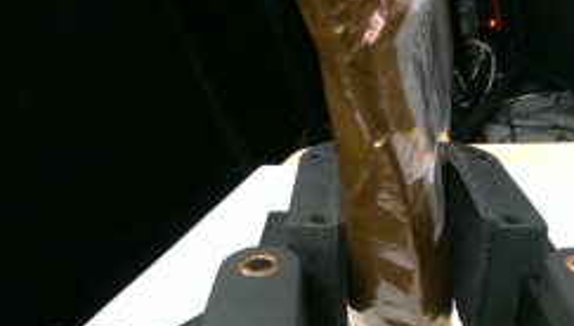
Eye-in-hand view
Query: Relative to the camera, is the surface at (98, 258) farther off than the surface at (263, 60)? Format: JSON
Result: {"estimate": false}
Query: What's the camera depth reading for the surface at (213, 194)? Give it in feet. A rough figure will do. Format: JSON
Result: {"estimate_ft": 5}
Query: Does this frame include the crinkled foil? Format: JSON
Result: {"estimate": true}
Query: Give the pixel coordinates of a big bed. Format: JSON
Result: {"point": null}
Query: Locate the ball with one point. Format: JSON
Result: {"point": null}
